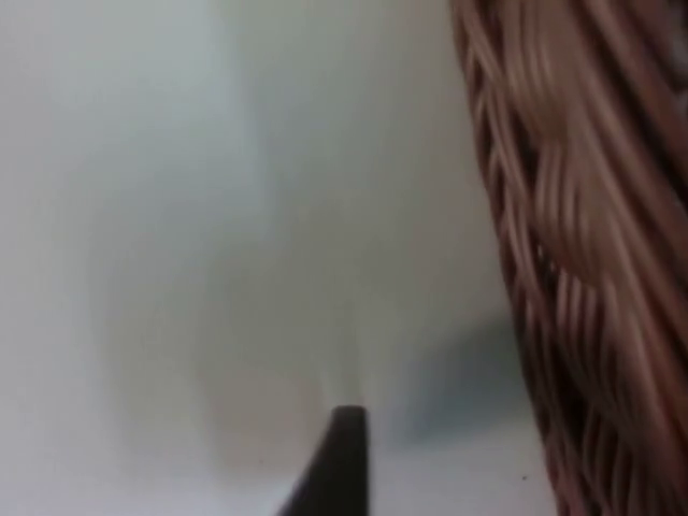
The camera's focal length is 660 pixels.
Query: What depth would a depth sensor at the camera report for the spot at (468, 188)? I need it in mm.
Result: 136 millimeters
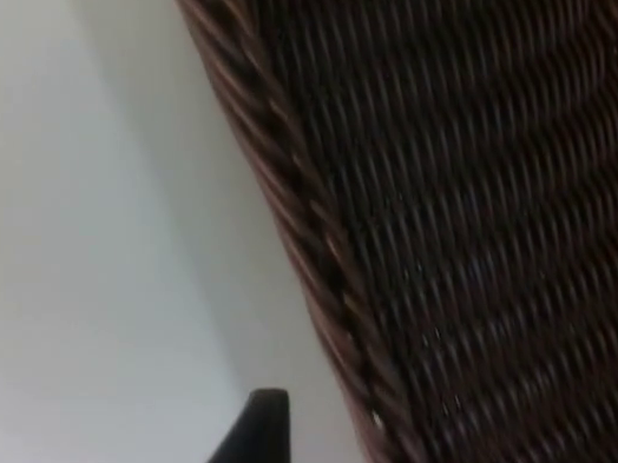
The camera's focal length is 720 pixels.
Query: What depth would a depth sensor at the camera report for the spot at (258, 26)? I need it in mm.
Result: 243 millimeters
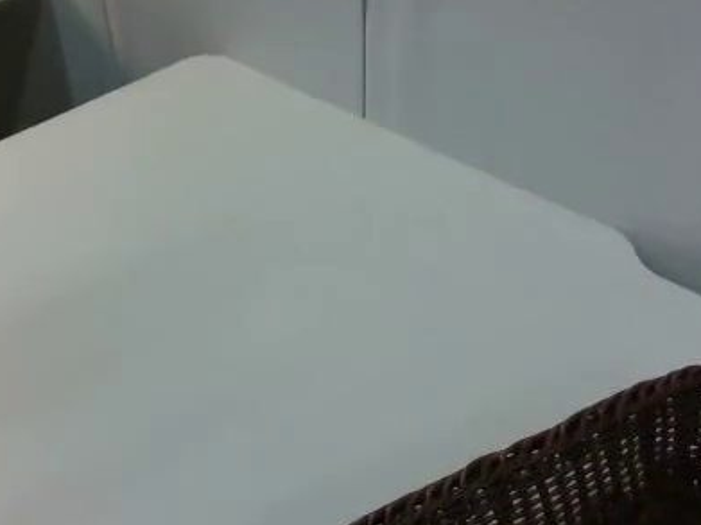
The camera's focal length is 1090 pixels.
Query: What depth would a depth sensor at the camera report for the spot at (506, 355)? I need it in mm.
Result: 740 millimeters
